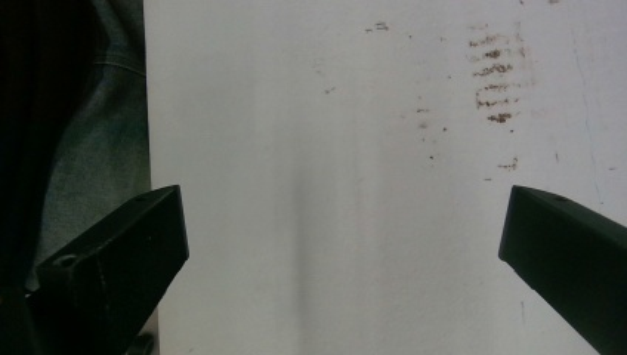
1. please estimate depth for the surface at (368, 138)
21.3 centimeters
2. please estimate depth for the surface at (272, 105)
21.3 centimeters
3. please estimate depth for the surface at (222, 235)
20.5 centimeters
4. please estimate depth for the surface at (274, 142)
21.1 centimeters
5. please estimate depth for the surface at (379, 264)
20.7 centimeters
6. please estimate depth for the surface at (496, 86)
21.9 centimeters
